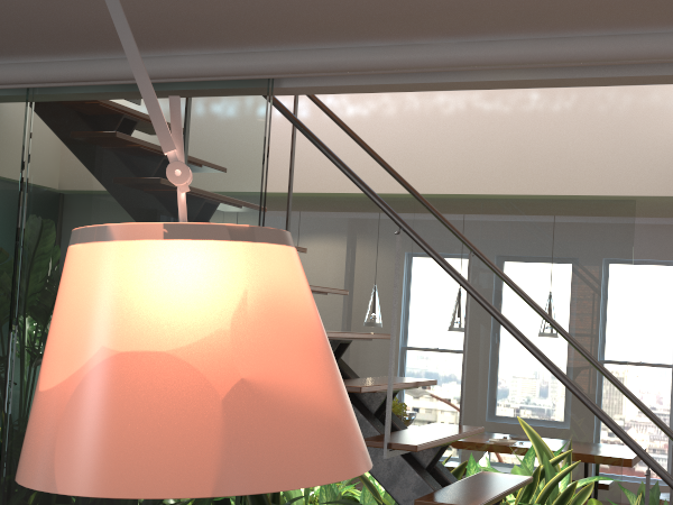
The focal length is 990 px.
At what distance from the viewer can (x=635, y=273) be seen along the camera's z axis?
953 cm

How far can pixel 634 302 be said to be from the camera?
9.51 metres

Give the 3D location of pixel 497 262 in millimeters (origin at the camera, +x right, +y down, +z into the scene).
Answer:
(861, 51, 5278)

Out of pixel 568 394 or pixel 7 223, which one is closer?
pixel 7 223

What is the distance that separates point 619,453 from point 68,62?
3254mm

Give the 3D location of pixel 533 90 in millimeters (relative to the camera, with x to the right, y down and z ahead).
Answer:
(1021, -840, 5134)

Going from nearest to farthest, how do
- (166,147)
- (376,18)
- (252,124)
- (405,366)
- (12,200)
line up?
(166,147) → (376,18) → (252,124) → (12,200) → (405,366)

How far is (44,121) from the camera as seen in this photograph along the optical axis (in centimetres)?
343

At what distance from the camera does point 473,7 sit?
2.47 m

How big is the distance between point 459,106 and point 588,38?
2.70 m

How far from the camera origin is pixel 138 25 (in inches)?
112

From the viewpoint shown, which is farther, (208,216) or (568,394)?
(568,394)

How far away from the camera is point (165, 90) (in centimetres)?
324

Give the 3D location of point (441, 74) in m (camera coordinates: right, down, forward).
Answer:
(0.31, -0.52, 2.93)

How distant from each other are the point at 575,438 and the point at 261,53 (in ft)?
9.61

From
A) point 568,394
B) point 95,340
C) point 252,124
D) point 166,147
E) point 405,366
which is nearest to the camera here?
point 95,340

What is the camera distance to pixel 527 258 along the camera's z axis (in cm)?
521

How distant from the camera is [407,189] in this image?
13.0ft

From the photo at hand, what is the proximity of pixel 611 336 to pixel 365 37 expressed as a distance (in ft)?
9.06

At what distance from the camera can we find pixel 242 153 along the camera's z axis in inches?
122

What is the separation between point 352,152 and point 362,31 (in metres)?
2.77

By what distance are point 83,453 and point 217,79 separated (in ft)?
7.80

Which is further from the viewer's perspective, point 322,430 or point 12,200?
point 12,200
